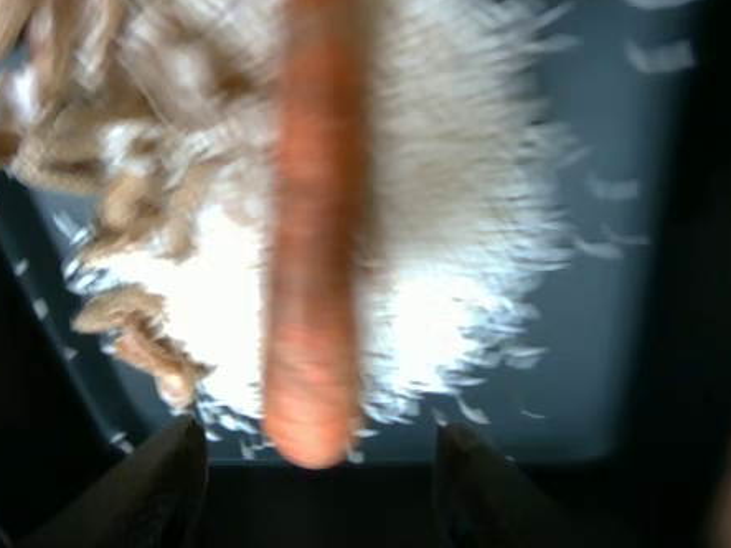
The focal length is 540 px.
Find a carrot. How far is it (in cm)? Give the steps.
Pixel: (317, 157)
Edges: (275, 215), (360, 217)
Size in pixels = √((360 - 275)² + (217 - 215)²) = 85 px
Actual size ≈ 1.7 cm
Distance from the camera = focal length · actual size / size in pixels = 540 · 1.7 / 85 = 10.8 cm
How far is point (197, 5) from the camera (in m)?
0.10
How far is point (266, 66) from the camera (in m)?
0.11
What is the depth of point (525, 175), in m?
0.12
